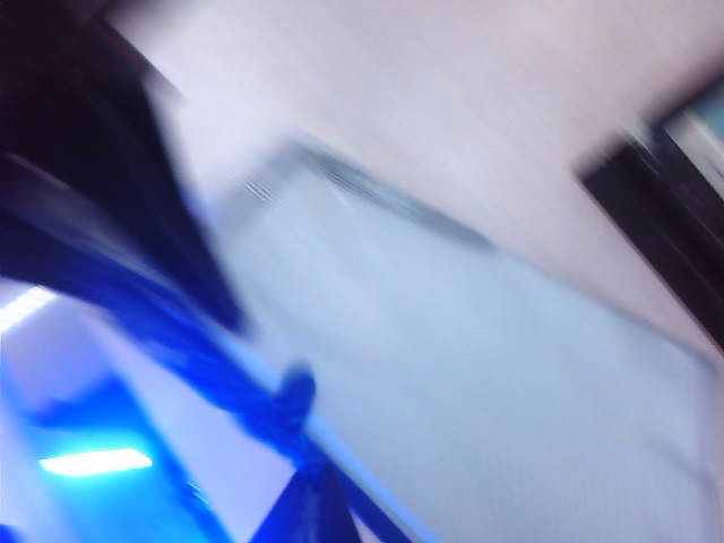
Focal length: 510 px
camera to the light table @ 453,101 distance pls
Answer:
14.6 inches
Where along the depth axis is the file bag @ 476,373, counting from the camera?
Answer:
13.0 inches
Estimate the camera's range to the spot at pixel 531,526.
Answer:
12.4 inches
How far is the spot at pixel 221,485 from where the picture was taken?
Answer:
12.3 inches
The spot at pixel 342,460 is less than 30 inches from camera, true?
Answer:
yep
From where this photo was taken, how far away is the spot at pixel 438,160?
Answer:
14.2 inches
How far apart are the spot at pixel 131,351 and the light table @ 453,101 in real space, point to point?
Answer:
10.9 inches
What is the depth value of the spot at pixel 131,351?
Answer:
12.8 inches
